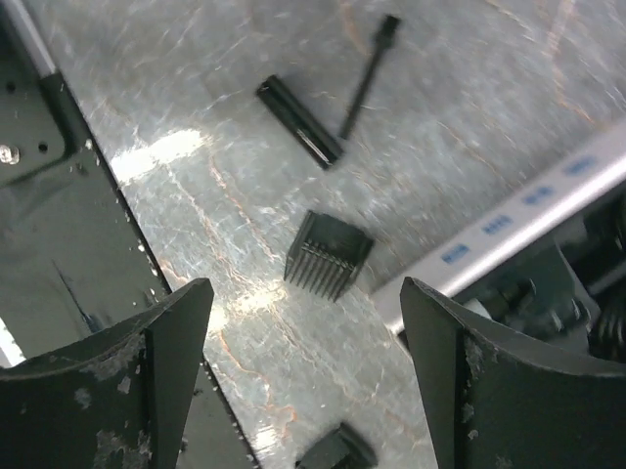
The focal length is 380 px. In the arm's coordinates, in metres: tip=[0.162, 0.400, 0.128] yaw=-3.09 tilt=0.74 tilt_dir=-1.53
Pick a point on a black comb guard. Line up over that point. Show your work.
Black comb guard: pixel (329, 251)
Spot straight below the gripper: (306, 247)
Error right in the image: about 0.015 m
Error up in the image: about -0.003 m
Image right, in the arm's axes = (cos(yaw), sin(yaw)) = (cos(-3.09), sin(-3.09)) = (-0.999, -0.052)
Image up, in the arm's axes = (-sin(yaw), cos(yaw)) = (0.052, -0.999)
Move = error right * image right + error up * image up = 0.015 * (-0.999, -0.052) + (-0.003) * (0.052, -0.999) = (-0.015, 0.002) m
Goal = tip + move = (0.162, 0.400) + (-0.015, 0.002) = (0.147, 0.402) m
Length of the move = sqrt((-0.015)^2 + 0.002^2) = 0.015 m
Lined up to begin with (within 0.02 m)? 0.015 < 0.02, so yes
